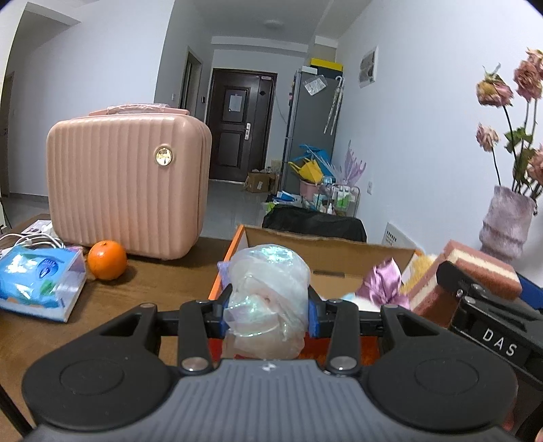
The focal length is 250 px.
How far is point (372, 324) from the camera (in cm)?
9.3
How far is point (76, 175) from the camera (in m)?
0.326
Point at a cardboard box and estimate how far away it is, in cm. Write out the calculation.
Pixel: (257, 181)
Edge pixels: (245, 182), (269, 182)
Size in pixels = 269 − 245 = 24 px
Actual size ≈ 40.5 cm
Depth = focal length × actual size ÷ size in pixels = 250 × 40.5 ÷ 24 = 421.9 cm
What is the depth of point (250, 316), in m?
0.105
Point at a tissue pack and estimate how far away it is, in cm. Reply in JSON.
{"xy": [55, 269], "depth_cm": 22.7}
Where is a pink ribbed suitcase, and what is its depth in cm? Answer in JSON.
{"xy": [127, 174], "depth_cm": 33.5}
